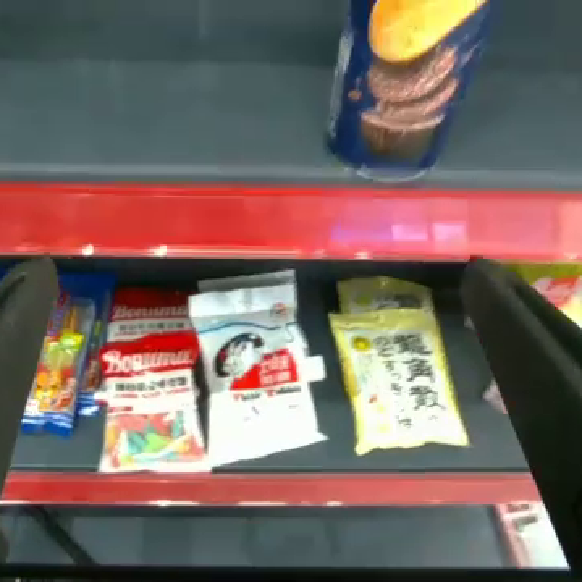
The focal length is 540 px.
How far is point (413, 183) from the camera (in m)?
0.288
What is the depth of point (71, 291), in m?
0.735
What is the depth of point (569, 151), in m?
0.304
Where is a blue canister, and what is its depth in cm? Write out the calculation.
Position in the image: (403, 81)
Endpoints: (335, 74), (462, 94)
Size in the image = √((462 - 335)² + (94 - 74)²) = 129 px
Actual size ≈ 6.1 cm
Depth = focal length · actual size / size in the image = 540 · 6.1 / 129 = 25.5 cm
